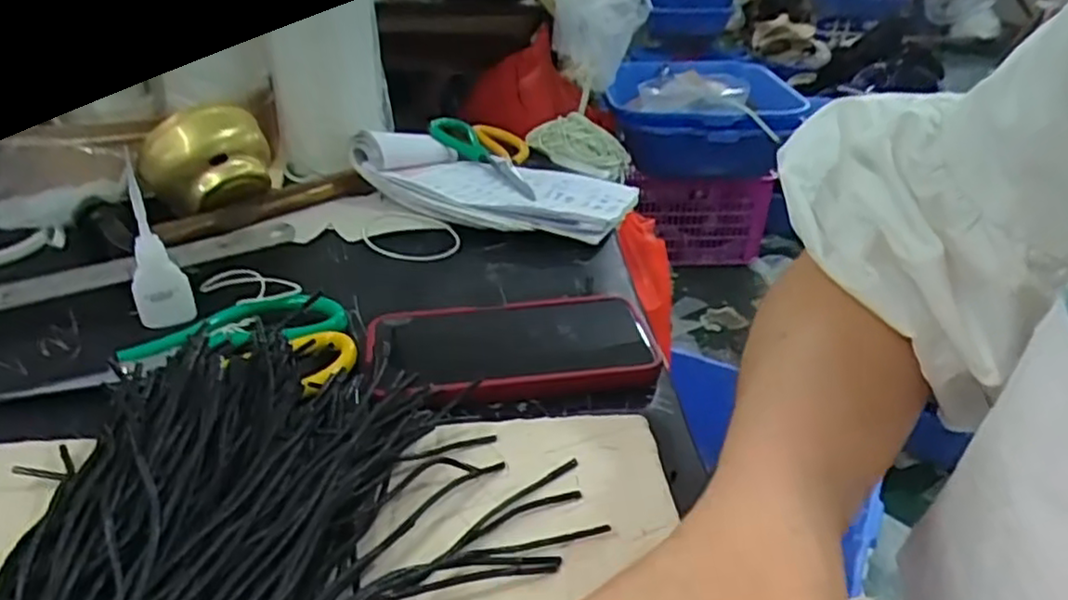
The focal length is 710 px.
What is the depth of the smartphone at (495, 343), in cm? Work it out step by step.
Edges: (363, 362), (654, 337)
Real size parallel to the image plane ≈ 17.0 cm
Size in the image = √((654 - 363)² + (362 - 337)²) = 292 px
Distance from the camera = focal length × real size / size in the image = 710 × 17.0 / 292 = 41.3 cm
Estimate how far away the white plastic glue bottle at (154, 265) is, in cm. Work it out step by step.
Edges: (125, 148), (180, 325)
Real size parallel to the image plane ≈ 11.0 cm
Size in the image = √((180 - 125)² + (325 - 148)²) = 185 px
Distance from the camera = focal length × real size / size in the image = 710 × 11.0 / 185 = 42.2 cm
